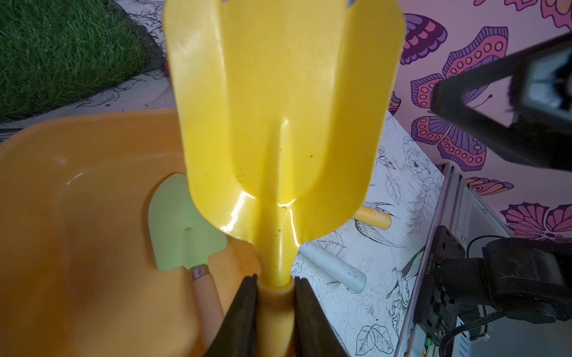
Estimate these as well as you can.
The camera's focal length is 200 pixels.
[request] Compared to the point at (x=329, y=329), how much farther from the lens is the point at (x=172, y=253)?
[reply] roughly 13.8 centimeters
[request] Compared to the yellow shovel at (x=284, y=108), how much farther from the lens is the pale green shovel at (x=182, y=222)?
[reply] roughly 14.5 centimeters
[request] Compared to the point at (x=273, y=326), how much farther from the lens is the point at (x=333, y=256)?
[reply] roughly 18.4 centimeters
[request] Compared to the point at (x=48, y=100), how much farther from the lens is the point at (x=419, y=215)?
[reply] roughly 20.2 centimeters
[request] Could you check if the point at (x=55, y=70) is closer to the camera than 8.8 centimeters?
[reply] no
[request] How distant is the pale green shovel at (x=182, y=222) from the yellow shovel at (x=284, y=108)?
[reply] roughly 19.1 centimeters
